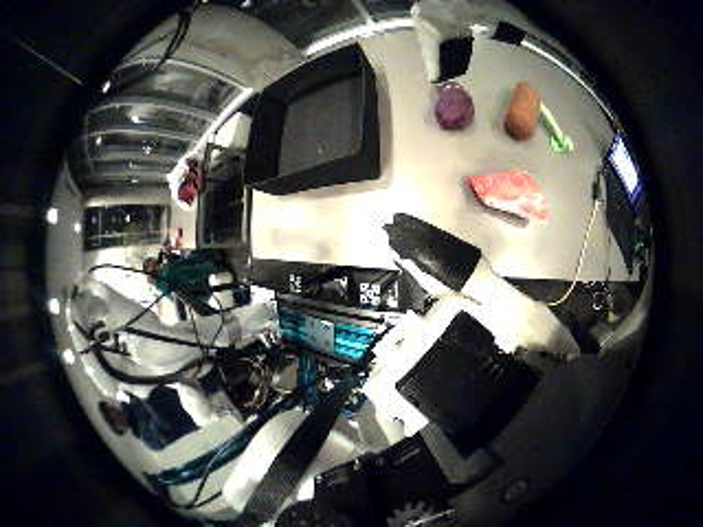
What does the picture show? A fisheye view shows a robot's gripper near a pale table holding a black bin and several colourful objects.
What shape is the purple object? Roughly round
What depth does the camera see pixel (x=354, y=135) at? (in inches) 15.2 inches.
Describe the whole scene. A pale table holds an open black bin, a round purple object, an orange-brown object, a green item and a pinkish-red piece with a white edge. Robot parts, cables and metal framing fill the lower part of the view. The wide-angle lens curves everything, and the corners are dark.
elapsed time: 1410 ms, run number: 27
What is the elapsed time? 1410 ms
